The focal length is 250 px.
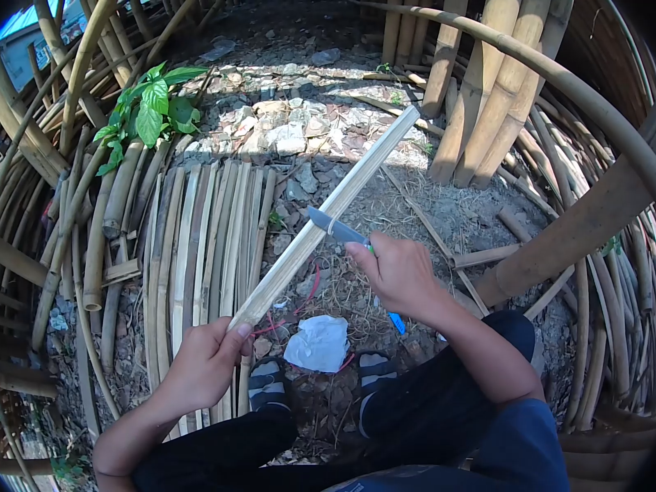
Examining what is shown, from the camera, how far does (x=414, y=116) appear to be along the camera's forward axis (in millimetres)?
301

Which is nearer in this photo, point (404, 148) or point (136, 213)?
point (136, 213)

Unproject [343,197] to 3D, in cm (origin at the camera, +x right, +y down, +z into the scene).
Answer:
(1.7, -5.4, 28.2)

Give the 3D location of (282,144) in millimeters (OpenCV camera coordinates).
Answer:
(-176, -403, 936)

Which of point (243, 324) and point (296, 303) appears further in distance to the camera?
point (296, 303)

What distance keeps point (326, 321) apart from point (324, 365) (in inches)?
4.73

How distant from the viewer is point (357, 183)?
28.7 centimetres

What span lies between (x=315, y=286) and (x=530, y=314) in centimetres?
70.0

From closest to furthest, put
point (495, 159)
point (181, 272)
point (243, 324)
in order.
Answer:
point (243, 324), point (181, 272), point (495, 159)

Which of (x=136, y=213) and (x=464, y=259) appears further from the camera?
(x=136, y=213)

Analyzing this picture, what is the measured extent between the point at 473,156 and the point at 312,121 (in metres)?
0.639

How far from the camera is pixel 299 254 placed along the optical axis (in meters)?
0.271

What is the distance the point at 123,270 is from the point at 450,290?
981 millimetres

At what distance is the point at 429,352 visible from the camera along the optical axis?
2.053 ft

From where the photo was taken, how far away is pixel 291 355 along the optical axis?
2.006 feet

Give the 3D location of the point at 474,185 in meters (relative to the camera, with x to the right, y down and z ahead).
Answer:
(0.577, -0.240, 0.849)

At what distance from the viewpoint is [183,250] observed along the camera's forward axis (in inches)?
25.71

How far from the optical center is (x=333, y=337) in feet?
2.121

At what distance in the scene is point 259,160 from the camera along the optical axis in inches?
36.31

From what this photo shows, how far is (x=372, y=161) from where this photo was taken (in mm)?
289

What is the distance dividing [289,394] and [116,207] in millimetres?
826

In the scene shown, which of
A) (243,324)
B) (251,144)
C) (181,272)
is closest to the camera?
(243,324)

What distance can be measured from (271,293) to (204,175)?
674 mm
